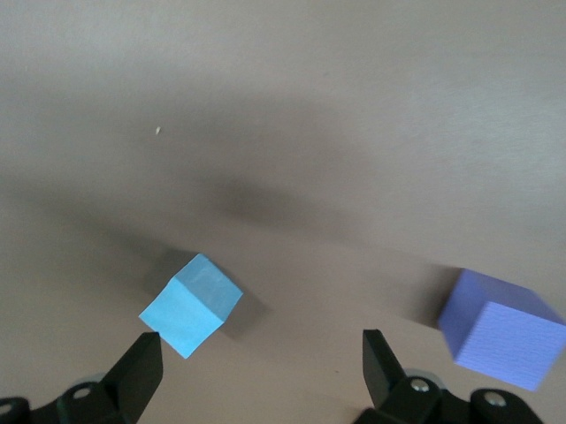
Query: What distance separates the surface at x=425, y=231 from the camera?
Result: It's about 306 mm away.
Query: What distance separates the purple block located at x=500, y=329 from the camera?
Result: It's about 252 mm away.
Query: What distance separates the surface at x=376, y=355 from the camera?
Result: It's about 126 mm away.
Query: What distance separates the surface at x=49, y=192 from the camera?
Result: It's about 366 mm away.
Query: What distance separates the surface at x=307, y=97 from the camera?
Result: It's about 295 mm away.
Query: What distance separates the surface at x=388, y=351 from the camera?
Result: It's about 128 mm away.
